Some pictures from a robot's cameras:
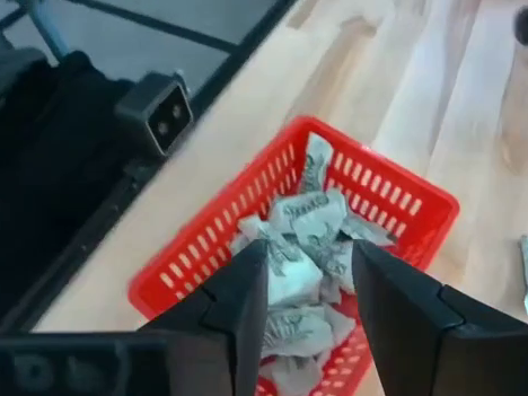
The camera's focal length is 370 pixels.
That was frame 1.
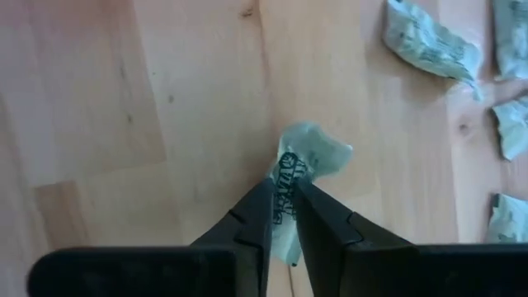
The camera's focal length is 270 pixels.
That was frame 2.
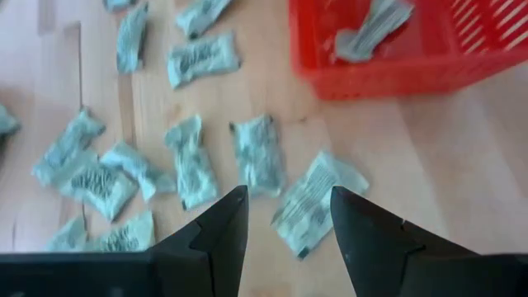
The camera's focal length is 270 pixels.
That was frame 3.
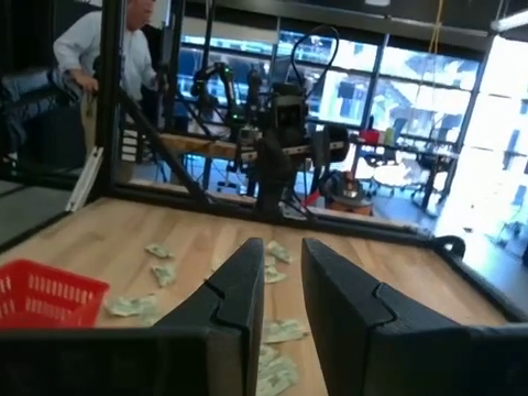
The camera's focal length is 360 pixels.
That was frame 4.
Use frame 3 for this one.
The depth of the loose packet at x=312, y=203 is 159 millimetres.
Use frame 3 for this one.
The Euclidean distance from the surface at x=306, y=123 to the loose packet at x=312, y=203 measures 51 millimetres.
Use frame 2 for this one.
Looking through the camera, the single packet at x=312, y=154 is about 106 millimetres away.
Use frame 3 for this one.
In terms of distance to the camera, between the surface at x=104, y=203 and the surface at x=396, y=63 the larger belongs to the surface at x=104, y=203.
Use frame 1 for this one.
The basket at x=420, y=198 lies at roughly 214 millimetres from the camera.
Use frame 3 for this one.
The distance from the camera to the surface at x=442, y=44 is 168 millimetres.
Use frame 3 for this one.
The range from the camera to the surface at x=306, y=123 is 174 millimetres.
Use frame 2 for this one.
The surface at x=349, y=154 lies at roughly 110 millimetres from the camera.
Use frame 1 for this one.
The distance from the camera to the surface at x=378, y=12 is 388 millimetres.
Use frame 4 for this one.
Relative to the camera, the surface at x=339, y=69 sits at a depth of 3912 millimetres.
